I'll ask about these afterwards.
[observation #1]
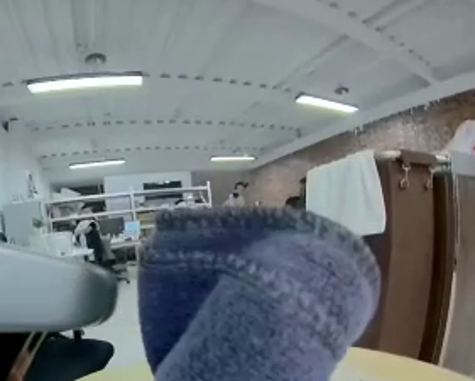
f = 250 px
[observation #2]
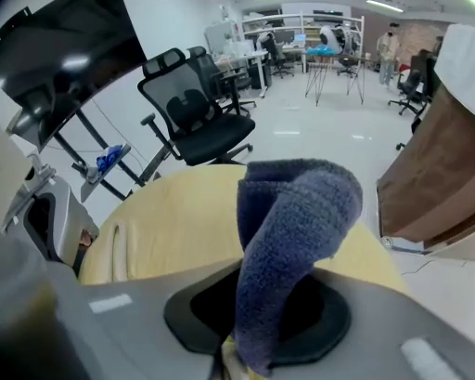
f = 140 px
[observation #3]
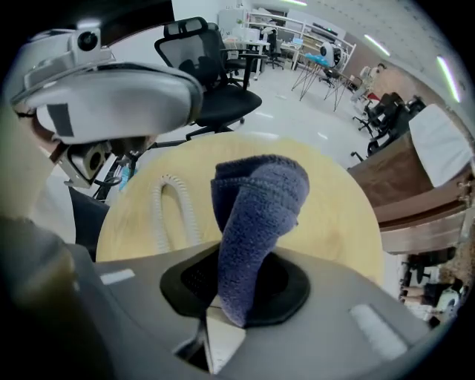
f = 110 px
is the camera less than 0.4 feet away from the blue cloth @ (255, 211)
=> Yes.
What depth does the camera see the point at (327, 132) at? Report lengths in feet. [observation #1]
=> Looks like 17.2 feet.
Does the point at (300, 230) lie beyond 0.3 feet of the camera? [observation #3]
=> Yes.
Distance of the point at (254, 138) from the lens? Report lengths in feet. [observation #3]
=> Roughly 0.6 feet from the viewpoint.
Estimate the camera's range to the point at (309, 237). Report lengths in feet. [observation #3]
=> I'd estimate 0.4 feet.
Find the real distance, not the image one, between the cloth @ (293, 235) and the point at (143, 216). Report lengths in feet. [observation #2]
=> Close to 0.9 feet.
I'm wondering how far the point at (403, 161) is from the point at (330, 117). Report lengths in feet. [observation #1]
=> Around 15.8 feet, point to point.
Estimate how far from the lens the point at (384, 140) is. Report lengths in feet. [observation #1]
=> It's 13.7 feet away.
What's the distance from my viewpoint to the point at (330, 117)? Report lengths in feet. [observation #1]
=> It's 16.7 feet away.
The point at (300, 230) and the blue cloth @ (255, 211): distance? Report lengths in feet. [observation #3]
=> Straight line: 0.4 feet.
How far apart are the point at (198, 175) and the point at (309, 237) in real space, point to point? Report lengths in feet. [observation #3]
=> My estimate is 0.6 feet.
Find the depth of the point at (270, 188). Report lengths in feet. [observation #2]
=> 0.2 feet or so.
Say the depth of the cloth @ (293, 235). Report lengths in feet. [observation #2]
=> Around 0.2 feet.
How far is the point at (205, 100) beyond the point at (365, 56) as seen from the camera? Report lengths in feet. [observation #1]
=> 2.8 feet, approximately.
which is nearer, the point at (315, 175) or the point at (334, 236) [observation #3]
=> Pretty sure it's the point at (334, 236).
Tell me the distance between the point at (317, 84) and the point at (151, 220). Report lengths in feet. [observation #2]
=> Just about 10.9 feet.
